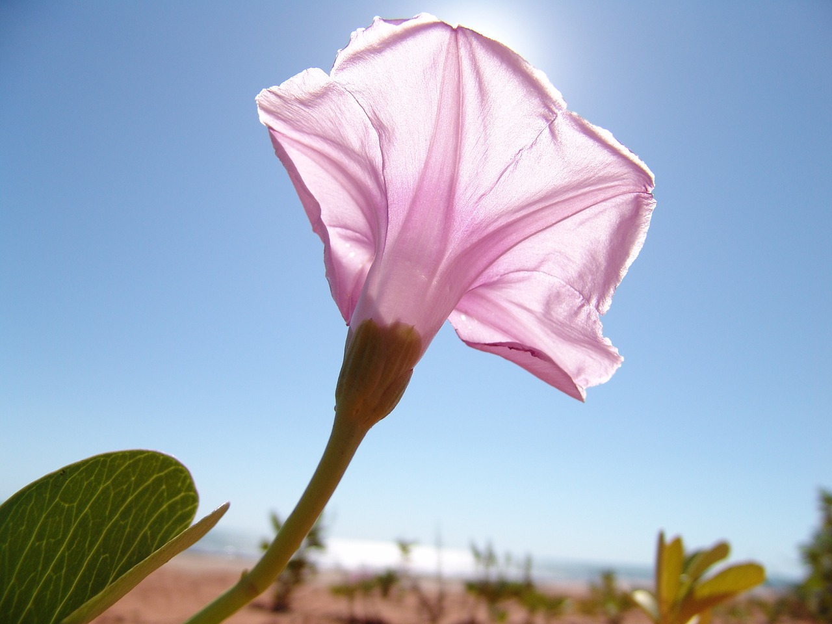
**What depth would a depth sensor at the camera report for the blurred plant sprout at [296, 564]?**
About 80.8 centimetres from the camera.

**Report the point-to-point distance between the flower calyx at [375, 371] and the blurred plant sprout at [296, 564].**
They're about 78.3 centimetres apart.

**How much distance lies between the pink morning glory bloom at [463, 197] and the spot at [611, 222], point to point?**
It's about 2.3 centimetres.

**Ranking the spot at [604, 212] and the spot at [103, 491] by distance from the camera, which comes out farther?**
The spot at [604, 212], by depth.

